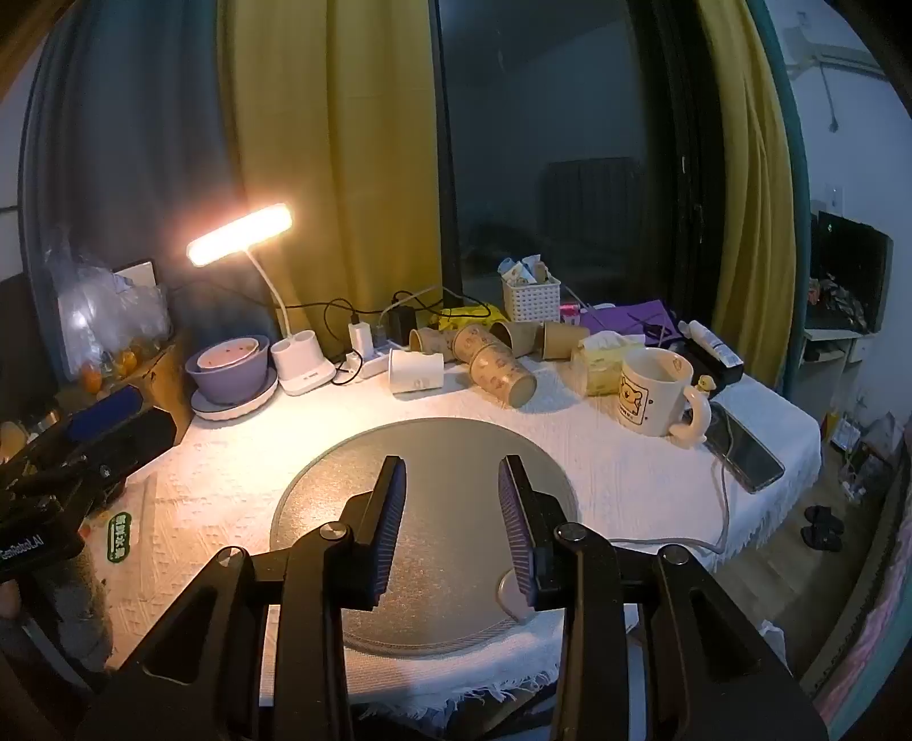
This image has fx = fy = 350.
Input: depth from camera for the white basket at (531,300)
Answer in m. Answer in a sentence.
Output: The range from the camera to the white basket at (531,300) is 0.638 metres.
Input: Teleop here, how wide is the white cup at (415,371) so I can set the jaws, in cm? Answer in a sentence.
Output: The real-world width of the white cup at (415,371) is close to 8.4 centimetres.
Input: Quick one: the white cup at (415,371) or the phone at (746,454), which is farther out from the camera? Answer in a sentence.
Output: Comparing the phone at (746,454) with the white cup at (415,371), the object at greater depth is the white cup.
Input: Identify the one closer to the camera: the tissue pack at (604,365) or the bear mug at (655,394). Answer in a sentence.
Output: Checking the tissue pack at (604,365) against the bear mug at (655,394), the one with less depth is the bear mug.
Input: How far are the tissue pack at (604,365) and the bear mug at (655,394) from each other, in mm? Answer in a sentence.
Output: The distance separating the tissue pack at (604,365) and the bear mug at (655,394) is roughly 113 millimetres.
